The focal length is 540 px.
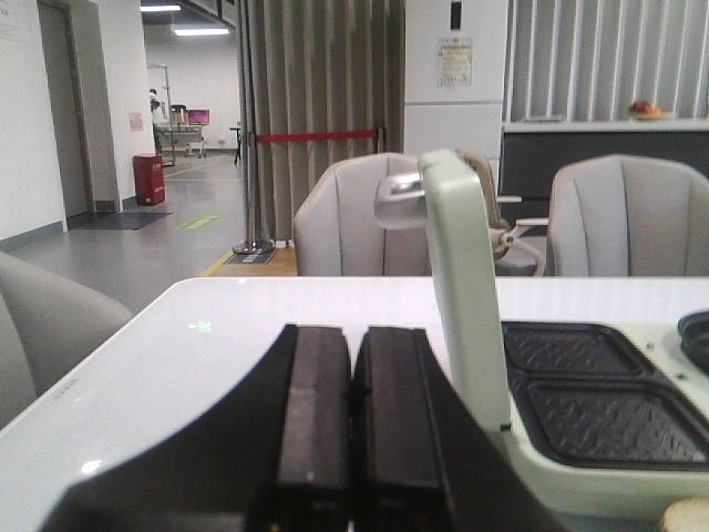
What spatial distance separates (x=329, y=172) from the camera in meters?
1.535

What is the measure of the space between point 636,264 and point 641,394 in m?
1.057

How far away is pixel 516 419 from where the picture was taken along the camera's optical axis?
405 mm

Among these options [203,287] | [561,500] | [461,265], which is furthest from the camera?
[203,287]

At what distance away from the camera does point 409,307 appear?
81.3cm

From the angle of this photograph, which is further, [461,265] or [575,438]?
[575,438]

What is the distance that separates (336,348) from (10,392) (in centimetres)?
68.0

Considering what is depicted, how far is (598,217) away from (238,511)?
57.15 inches

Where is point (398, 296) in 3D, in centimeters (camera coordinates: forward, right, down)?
(86.2, 6.8, 8.4)

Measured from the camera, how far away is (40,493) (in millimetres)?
422

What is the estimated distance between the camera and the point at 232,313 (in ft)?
2.610

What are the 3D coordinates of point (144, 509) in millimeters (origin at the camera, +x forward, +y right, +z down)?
(60, -23, 29)

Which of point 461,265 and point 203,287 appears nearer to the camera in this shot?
point 461,265

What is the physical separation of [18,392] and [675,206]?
1408mm

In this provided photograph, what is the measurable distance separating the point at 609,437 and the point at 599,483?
2.20 inches

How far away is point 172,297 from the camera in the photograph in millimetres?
866

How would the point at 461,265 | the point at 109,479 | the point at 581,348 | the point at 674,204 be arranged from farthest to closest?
the point at 674,204, the point at 581,348, the point at 461,265, the point at 109,479

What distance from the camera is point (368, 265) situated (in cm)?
153.8

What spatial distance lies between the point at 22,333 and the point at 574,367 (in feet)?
2.076

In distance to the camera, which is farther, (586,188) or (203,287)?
(586,188)

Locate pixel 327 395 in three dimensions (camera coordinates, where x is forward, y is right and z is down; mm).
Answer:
(92, -5, 25)

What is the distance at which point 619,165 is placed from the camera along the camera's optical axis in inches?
55.81

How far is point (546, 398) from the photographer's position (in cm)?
44.5
